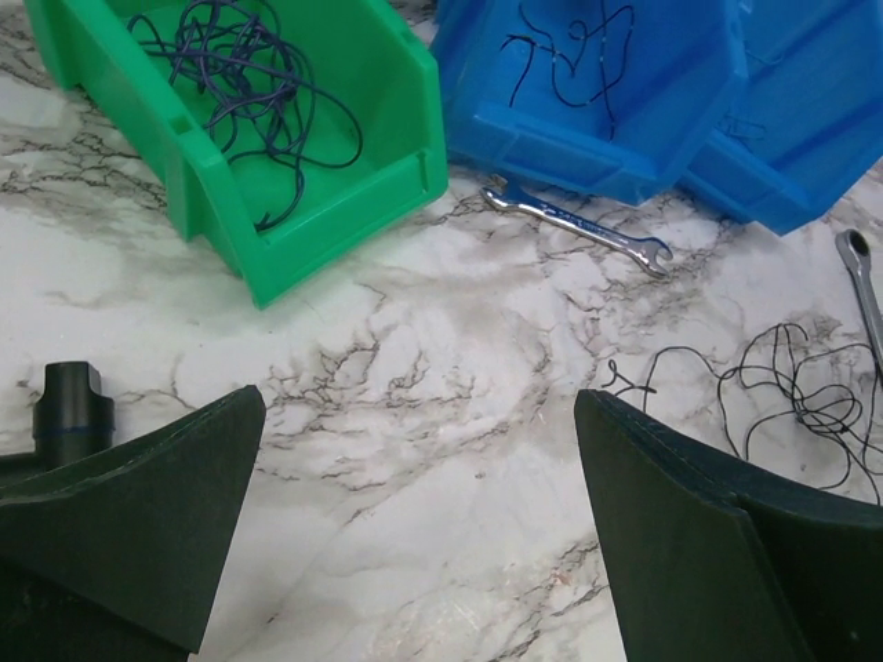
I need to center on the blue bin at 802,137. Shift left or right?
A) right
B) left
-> A
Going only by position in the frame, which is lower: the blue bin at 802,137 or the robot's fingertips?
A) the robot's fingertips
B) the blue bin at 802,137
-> A
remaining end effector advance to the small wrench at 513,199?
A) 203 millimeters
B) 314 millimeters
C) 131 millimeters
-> A
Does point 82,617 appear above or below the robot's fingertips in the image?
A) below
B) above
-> A
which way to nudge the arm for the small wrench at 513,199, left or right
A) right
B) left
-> A
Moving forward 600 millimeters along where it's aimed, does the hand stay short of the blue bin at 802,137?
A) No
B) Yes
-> A
